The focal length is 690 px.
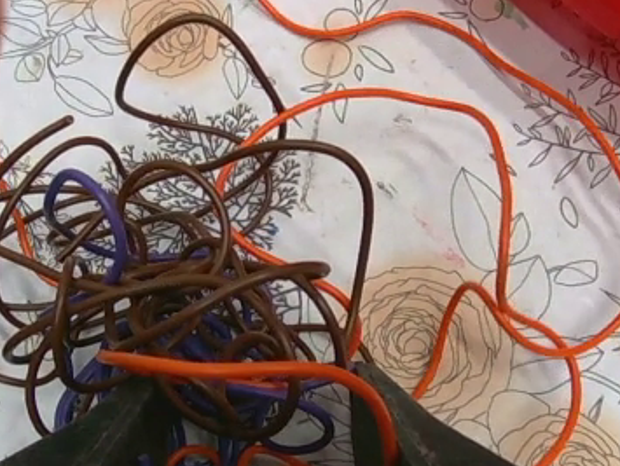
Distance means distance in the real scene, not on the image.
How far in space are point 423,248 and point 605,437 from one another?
0.057 meters

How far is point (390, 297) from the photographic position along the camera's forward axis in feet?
0.532

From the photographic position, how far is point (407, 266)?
6.45 inches

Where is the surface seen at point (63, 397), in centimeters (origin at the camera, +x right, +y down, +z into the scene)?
(-5.8, 3.9, 15.6)

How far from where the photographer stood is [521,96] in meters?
0.174

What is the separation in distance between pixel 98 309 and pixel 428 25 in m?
0.109

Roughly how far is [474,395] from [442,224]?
4.1 cm

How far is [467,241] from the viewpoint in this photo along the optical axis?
0.164 m

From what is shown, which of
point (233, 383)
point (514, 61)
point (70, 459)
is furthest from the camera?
point (514, 61)

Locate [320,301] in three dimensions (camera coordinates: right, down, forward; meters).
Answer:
(0.002, 0.014, 0.142)

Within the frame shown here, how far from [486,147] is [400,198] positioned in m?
0.024

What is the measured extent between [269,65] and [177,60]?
0.025 m

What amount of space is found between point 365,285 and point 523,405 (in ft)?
0.145

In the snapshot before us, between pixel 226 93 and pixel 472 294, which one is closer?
pixel 472 294

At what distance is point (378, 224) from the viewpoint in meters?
0.168

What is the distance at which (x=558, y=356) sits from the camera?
15.4cm

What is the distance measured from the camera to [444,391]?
15.5 centimetres

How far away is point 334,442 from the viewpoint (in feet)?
0.502

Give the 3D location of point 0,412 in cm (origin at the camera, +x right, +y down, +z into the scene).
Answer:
(-7.7, 4.5, 16.3)

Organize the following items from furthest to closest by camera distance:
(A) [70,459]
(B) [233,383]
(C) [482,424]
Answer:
(C) [482,424], (B) [233,383], (A) [70,459]

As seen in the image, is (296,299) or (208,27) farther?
(208,27)

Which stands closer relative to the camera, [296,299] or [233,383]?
[233,383]

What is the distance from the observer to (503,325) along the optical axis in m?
0.157
